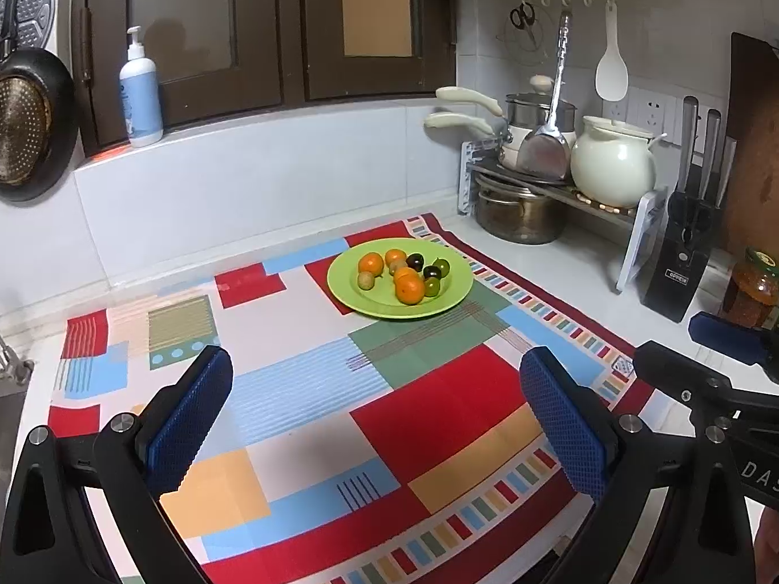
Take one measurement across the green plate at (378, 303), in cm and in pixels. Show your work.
Real span ≈ 21.7 cm
Opposite edges: (327, 278), (473, 278)
Apparent span = 473 - 327 = 146 px
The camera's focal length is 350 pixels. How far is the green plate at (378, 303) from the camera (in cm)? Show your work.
Distance from the camera = focal length × real span / apparent span = 350 × 21.7 / 146 = 52.0 cm
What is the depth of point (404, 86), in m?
0.66
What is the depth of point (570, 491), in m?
0.22
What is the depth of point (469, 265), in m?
0.57
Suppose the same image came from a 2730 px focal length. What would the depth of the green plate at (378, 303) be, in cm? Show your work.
Distance from the camera = focal length × real span / apparent span = 2730 × 21.7 / 146 = 405.8 cm
